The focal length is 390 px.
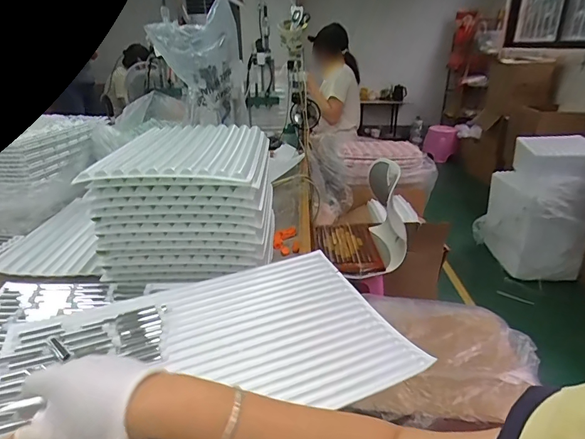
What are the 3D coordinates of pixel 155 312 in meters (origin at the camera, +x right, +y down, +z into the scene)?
(-0.201, 0.136, 0.573)

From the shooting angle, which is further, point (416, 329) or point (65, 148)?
point (65, 148)

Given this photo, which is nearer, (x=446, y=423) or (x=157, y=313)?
(x=157, y=313)

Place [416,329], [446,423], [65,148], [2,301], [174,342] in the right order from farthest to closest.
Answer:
[65,148], [416,329], [446,423], [2,301], [174,342]

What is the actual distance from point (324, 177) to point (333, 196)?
0.117m

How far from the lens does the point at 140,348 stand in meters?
0.520

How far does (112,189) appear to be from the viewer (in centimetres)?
69.3

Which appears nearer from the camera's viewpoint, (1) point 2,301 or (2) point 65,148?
(1) point 2,301

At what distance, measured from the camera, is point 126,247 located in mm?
740

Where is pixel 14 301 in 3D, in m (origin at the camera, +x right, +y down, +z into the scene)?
(-0.465, 0.137, 0.653)

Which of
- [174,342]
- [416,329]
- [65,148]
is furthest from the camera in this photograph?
[65,148]

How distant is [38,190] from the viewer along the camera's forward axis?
1105mm

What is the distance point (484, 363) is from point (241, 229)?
0.662 meters

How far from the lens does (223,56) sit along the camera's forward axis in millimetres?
1064

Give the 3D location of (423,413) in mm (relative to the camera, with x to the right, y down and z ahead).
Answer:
(270, 400, 808)

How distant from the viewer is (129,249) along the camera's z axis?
0.743m

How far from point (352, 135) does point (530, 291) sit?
1320 mm

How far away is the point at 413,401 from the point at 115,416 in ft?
2.321

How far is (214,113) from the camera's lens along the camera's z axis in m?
1.072

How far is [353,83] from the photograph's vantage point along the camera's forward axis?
8.011 ft

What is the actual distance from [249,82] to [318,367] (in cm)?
167.8

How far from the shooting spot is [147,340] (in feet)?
1.753

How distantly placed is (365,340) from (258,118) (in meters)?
1.625
